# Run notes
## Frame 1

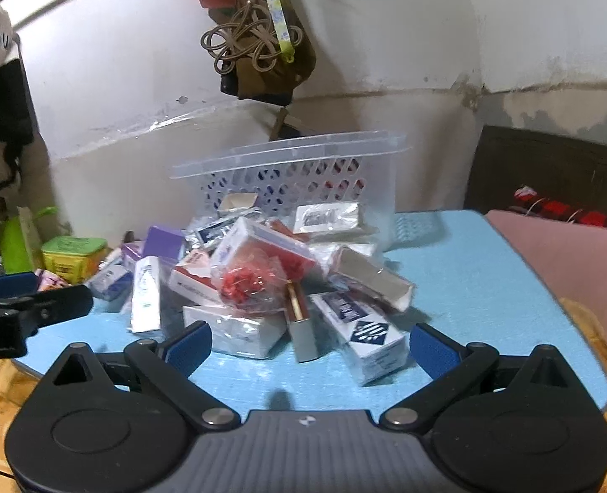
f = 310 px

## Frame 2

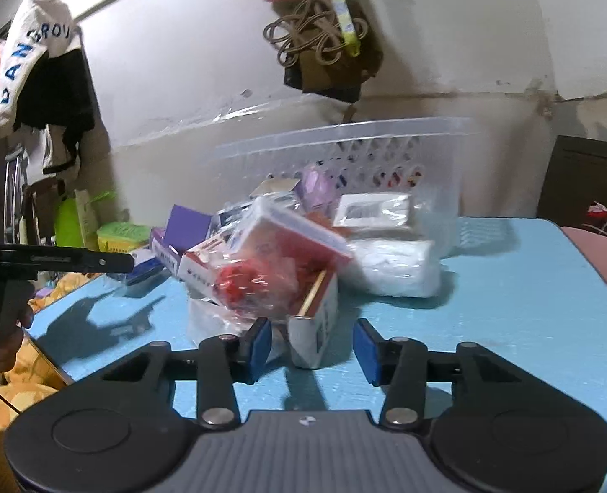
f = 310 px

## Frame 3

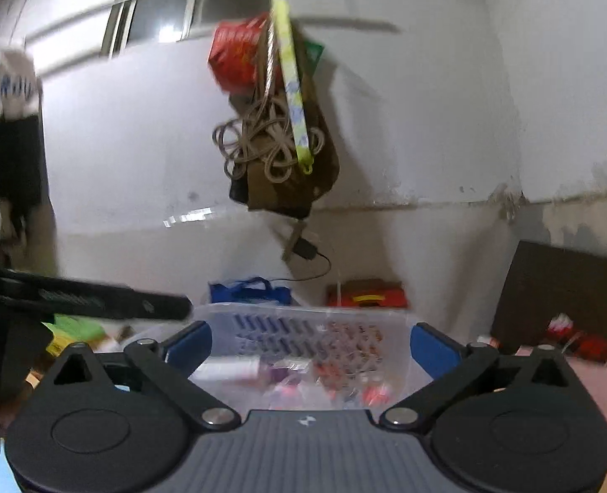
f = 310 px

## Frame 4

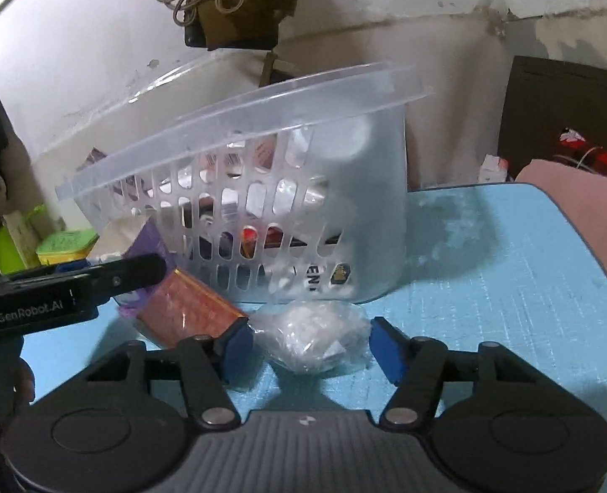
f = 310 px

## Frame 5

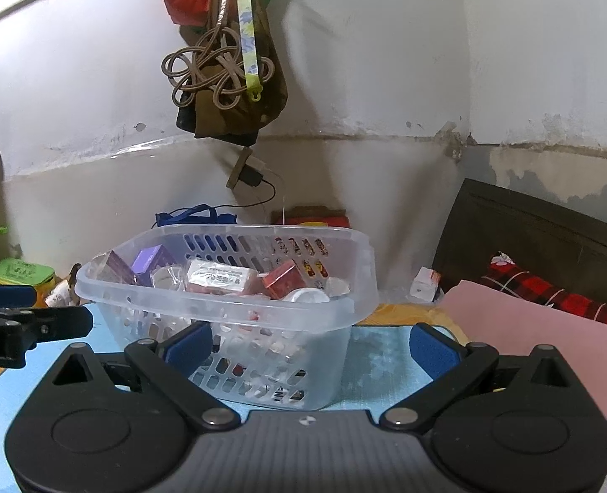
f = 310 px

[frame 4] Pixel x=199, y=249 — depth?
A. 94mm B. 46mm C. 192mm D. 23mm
C
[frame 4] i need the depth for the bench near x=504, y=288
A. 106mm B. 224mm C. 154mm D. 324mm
C
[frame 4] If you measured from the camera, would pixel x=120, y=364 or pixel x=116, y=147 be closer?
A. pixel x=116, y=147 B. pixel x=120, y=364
B
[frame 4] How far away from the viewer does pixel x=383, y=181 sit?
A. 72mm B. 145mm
B
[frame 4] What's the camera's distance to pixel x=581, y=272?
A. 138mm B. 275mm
A
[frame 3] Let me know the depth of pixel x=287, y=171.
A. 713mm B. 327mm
A
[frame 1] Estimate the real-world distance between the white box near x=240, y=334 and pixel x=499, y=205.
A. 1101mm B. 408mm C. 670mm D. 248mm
A
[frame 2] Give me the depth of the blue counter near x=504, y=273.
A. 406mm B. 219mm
B
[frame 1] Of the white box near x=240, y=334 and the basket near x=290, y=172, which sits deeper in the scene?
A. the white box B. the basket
B
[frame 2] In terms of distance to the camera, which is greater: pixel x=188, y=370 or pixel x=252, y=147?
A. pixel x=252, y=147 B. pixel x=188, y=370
A
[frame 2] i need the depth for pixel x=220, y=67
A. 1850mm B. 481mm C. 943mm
C
